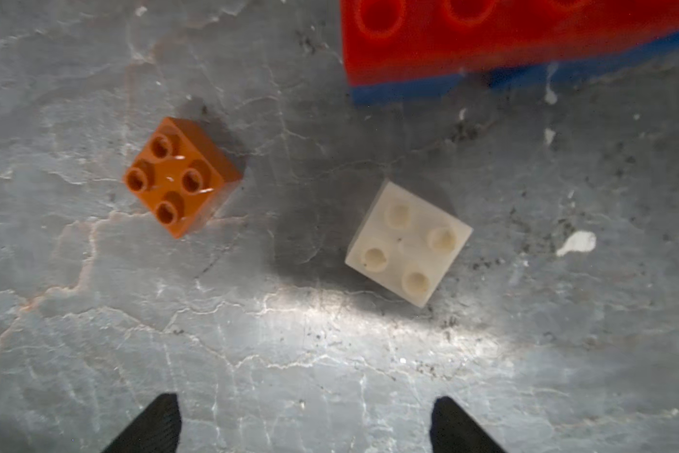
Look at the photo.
If a right-to-left scan line sweeps across the photo, does it pass the gripper after or before the brown brick located at (180, 175)?
a: after b: before
=> b: before
If the brown brick located at (180, 175) should be pushed toward the white brick located at (409, 241), do the fingers go on its right or left side in the camera image?
a: left b: right
=> a: left
